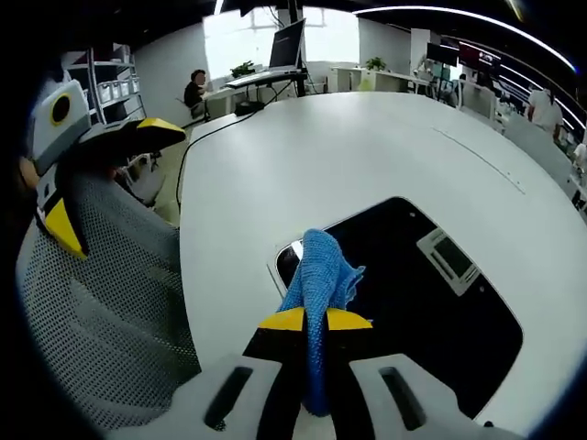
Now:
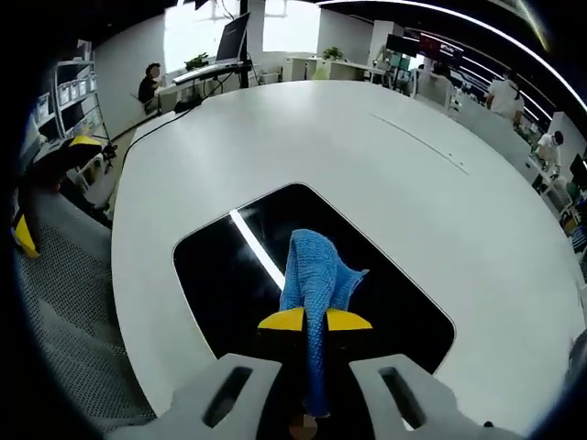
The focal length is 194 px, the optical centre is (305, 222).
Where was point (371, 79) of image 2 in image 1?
[415, 90]
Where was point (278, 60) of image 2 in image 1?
[322, 69]
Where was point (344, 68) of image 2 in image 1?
[388, 78]
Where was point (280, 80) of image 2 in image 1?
[326, 90]
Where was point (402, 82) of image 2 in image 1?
[445, 93]
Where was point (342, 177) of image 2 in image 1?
[432, 193]
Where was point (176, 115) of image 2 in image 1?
[238, 117]
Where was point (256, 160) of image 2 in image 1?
[348, 169]
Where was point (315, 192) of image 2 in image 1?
[415, 206]
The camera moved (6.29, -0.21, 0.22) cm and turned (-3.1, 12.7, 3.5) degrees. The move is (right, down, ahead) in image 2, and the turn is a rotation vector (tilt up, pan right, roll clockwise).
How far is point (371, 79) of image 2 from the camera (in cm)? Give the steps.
Same point in image 1: (415, 90)
Lens distortion: too large to triangulate
Depth ≈ 296.1 cm
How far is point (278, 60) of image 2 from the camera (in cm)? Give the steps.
Same point in image 1: (322, 69)
Lens distortion: too large to triangulate
Depth ≈ 341.9 cm
